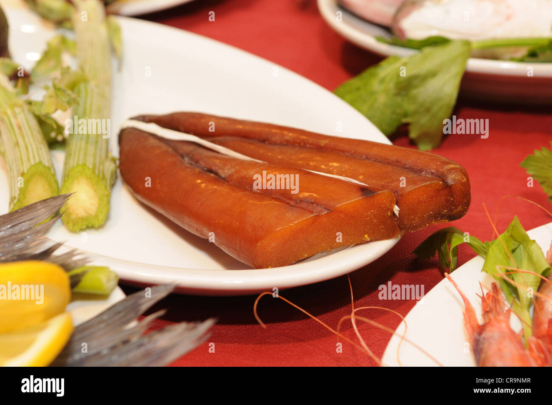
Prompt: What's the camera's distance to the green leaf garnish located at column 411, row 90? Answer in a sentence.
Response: The green leaf garnish located at column 411, row 90 sits about 457 mm away.

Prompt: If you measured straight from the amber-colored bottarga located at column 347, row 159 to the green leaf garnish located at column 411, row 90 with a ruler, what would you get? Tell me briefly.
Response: Roughly 108 mm in a straight line.

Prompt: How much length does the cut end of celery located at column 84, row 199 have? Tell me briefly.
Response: Roughly 32 mm.

